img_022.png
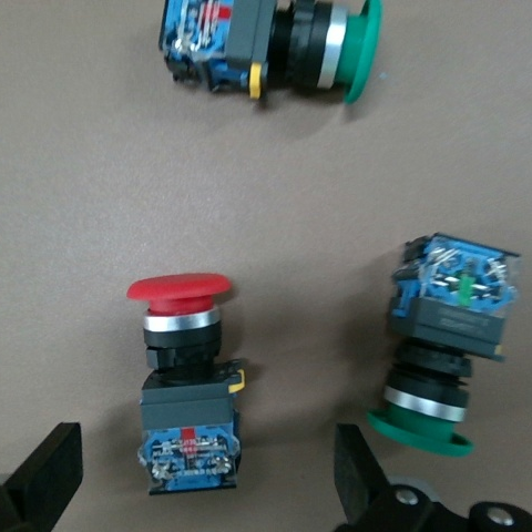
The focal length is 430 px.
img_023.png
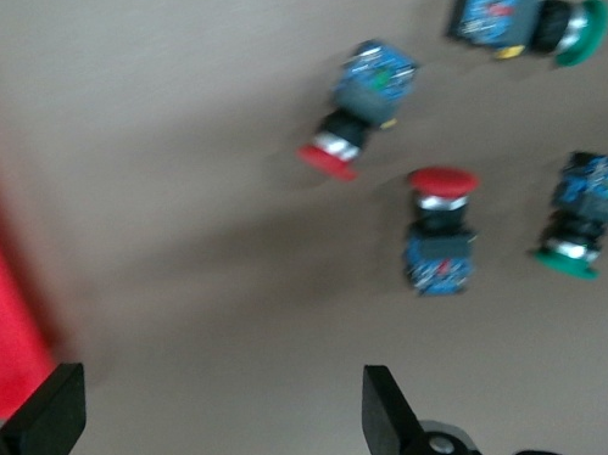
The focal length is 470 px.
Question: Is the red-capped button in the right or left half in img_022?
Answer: left

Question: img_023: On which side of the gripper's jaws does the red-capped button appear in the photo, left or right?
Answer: right

